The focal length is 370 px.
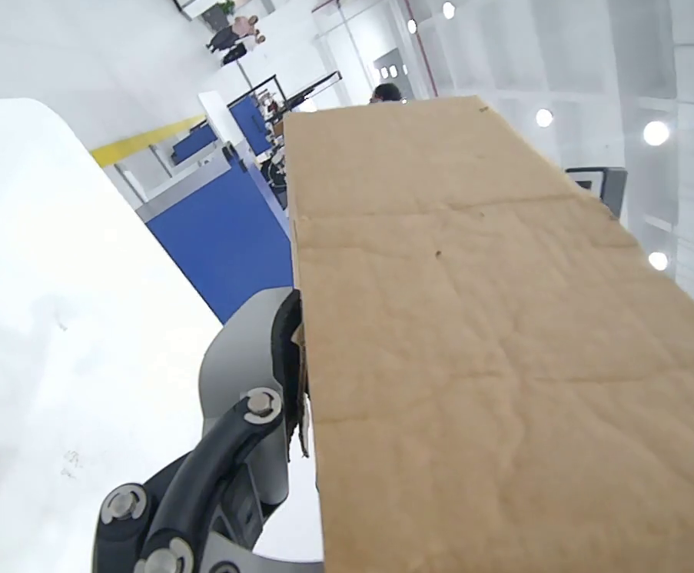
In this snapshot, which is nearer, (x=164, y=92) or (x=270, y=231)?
(x=270, y=231)

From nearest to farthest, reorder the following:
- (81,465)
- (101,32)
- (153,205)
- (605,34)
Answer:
(81,465), (153,205), (101,32), (605,34)

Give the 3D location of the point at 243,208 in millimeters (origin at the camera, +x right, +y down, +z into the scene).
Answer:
(-308, -232, 1094)

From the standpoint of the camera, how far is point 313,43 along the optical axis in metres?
6.253

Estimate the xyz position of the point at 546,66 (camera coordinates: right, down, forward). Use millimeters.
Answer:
(3210, -3554, 6506)

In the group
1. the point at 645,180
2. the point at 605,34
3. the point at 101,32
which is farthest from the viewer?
the point at 645,180

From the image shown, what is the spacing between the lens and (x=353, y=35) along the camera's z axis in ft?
21.414

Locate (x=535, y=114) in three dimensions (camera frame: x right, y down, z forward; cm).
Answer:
(328.0, -299.2, 703.1)

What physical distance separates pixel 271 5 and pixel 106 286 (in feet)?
24.928

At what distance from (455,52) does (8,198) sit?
843.1cm

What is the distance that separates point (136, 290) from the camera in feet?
1.559

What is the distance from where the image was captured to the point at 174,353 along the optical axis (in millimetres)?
488

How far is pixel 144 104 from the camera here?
113.90 inches

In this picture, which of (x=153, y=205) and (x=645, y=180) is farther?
(x=645, y=180)

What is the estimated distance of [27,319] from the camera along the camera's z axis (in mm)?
293

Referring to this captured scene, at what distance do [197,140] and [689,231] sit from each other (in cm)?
763.7

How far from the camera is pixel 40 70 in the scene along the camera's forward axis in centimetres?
172.4

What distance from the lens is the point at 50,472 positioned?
0.244 meters

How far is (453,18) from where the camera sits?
22.908 feet

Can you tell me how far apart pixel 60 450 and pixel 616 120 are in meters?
7.898

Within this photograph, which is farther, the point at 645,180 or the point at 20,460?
the point at 645,180

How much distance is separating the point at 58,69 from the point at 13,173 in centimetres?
225.0

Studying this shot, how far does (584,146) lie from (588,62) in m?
1.279
